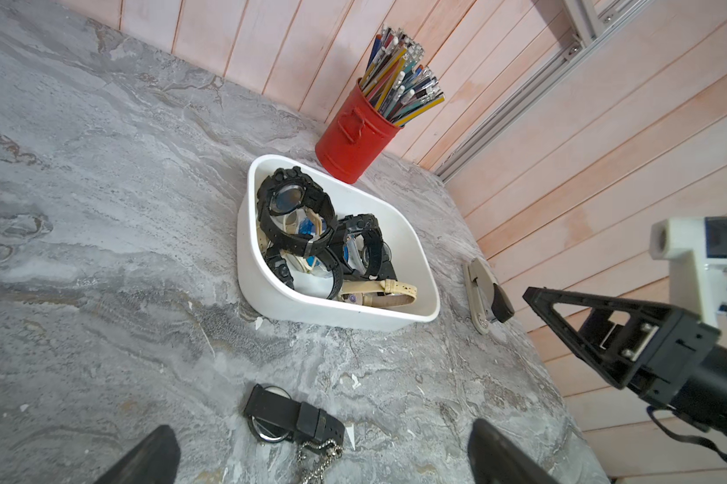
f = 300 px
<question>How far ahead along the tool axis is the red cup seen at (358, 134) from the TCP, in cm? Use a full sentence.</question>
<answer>The approach depth from the fingertips to the red cup seen at (358, 134) is about 39.7 cm.</answer>
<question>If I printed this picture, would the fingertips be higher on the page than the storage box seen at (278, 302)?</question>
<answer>No.</answer>
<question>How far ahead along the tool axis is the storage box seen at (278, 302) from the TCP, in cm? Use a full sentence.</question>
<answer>The approach depth from the fingertips to the storage box seen at (278, 302) is about 14.5 cm.</answer>
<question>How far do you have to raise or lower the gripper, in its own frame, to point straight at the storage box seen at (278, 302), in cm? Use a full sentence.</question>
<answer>In the end effector's frame, the vertical correction needed to align with the storage box seen at (278, 302) is 4.7 cm down.</answer>
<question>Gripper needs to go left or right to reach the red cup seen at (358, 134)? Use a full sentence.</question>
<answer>To reach the red cup seen at (358, 134), the hand has to go right.</answer>
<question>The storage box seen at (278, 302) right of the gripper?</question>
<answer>No.</answer>
